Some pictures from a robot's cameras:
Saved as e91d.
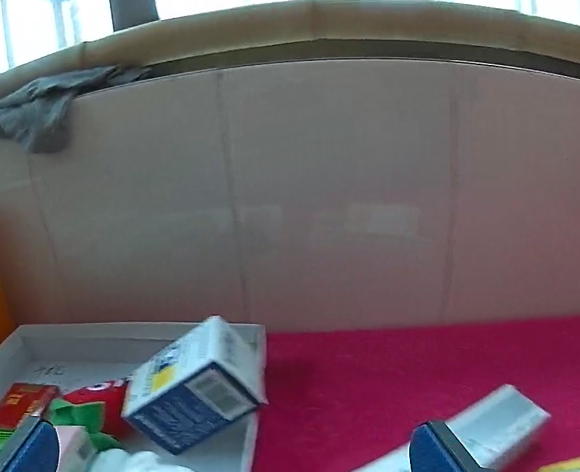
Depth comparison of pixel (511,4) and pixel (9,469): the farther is pixel (511,4).
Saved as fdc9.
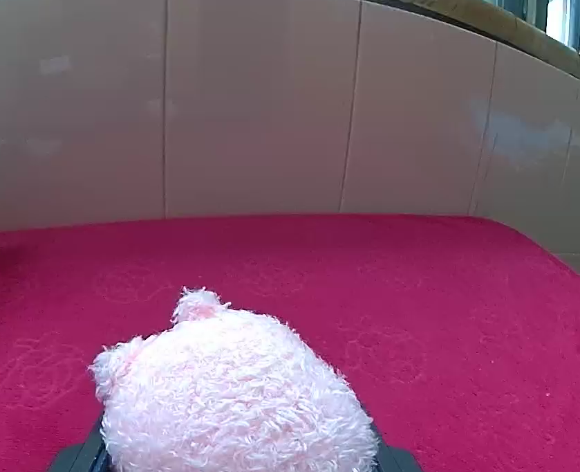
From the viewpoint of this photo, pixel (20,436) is 166 millimetres away.
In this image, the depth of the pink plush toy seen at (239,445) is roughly 76 millimetres.
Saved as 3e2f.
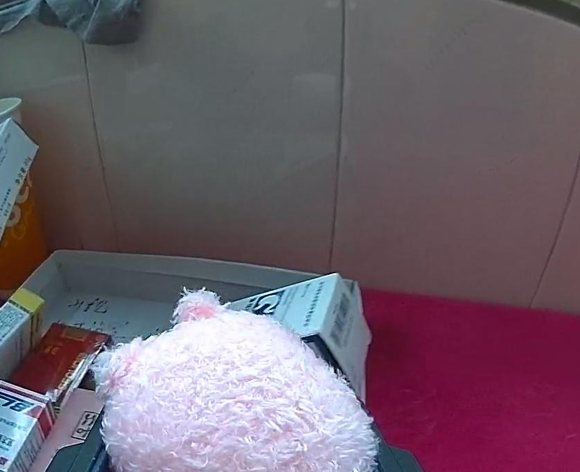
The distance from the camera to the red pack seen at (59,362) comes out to 238 millimetres.
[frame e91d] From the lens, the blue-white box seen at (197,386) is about 240 millimetres away.
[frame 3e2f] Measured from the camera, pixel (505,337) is 317 millimetres away.
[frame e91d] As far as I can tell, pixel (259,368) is 287 millimetres from the camera.
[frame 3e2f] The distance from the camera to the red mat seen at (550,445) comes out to 226 millimetres.
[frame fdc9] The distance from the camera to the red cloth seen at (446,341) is 285 millimetres.
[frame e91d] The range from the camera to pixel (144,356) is 358 millimetres.
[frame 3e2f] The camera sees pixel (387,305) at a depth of 347 millimetres.
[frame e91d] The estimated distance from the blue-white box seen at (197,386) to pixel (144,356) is 143 millimetres.
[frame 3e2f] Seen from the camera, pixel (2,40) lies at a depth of 282 millimetres.
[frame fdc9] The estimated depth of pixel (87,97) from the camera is 362 millimetres.
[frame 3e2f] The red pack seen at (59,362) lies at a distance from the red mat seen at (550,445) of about 335 millimetres.
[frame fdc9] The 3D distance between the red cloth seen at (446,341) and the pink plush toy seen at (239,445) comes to 245 millimetres.
